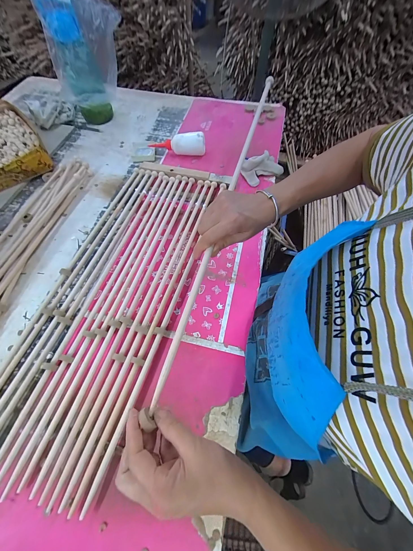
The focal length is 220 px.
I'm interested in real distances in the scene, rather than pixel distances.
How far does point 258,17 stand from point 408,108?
0.910 m

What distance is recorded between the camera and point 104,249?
0.532 m

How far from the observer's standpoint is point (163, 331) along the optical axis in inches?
16.63

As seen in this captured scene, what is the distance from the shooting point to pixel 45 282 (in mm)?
493

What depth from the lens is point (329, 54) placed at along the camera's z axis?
1.071 m

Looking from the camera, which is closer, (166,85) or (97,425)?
(97,425)

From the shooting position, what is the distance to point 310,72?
44.62 inches

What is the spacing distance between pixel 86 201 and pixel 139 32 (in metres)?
0.999

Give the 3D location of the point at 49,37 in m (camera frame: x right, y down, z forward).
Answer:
(-0.430, -0.651, 0.600)

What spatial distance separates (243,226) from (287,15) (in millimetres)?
1296

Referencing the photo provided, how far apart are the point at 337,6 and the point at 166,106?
2.976ft

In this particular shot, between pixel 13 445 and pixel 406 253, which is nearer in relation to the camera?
pixel 406 253

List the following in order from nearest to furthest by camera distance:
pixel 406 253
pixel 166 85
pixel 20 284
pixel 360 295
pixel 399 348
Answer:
pixel 399 348 < pixel 406 253 < pixel 360 295 < pixel 20 284 < pixel 166 85

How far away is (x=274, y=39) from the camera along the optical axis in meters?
1.052

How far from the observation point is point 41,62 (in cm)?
122.8

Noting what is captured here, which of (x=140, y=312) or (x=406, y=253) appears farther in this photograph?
(x=140, y=312)

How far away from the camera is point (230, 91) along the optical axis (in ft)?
4.474

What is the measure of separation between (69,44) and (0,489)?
3.262 feet

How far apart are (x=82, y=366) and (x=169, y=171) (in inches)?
21.08

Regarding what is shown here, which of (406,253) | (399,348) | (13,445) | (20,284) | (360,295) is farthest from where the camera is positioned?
(20,284)

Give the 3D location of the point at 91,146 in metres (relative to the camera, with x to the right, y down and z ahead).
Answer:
(-0.377, -0.423, 0.720)

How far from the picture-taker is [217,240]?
33.3cm

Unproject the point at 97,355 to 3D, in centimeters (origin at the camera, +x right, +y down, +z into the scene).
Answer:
(-20.1, 14.8, 40.6)
